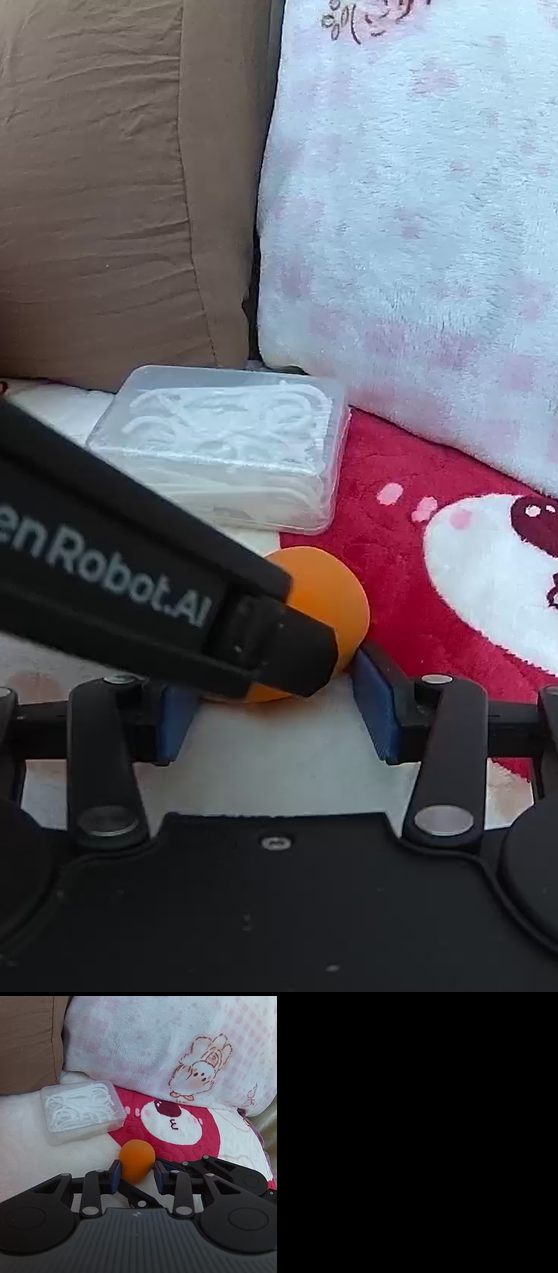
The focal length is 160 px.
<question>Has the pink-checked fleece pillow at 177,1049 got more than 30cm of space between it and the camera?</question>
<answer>nope</answer>
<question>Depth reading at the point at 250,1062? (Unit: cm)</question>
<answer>23.6cm or so.</answer>
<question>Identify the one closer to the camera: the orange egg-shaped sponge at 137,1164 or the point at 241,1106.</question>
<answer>That would be the orange egg-shaped sponge at 137,1164.</answer>
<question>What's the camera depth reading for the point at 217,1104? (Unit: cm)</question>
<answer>Looks like 31.2cm.</answer>
